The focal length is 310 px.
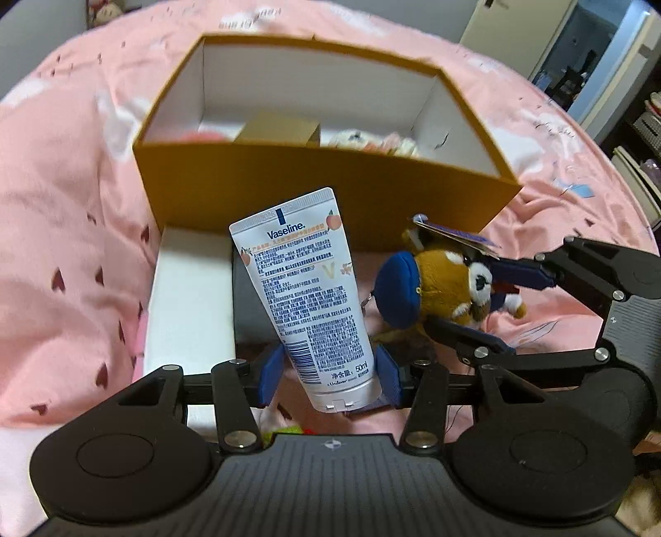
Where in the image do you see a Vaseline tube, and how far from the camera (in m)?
(307, 290), 0.134 m

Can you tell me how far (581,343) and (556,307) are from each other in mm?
59

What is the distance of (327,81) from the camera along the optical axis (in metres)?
0.327

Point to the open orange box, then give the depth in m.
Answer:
[372, 196], 0.219 m

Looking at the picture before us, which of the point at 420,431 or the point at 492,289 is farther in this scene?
the point at 492,289

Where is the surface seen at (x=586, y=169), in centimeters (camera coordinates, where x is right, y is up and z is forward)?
(55.2, 23.2, 46.8)

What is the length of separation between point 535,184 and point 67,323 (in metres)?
0.495

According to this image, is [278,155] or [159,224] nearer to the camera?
[278,155]

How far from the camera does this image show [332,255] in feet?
0.430

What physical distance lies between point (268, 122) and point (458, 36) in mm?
2362

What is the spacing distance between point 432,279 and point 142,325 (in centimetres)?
20.3

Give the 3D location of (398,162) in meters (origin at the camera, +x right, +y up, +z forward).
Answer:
(0.044, 0.075, 0.190)

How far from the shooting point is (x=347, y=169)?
193mm

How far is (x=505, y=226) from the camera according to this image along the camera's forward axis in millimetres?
309

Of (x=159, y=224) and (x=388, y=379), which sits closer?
(x=388, y=379)

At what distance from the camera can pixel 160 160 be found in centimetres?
16.5

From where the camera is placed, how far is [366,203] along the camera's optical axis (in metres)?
0.226

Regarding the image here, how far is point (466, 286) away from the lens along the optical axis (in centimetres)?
17.2

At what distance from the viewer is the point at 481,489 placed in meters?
0.043
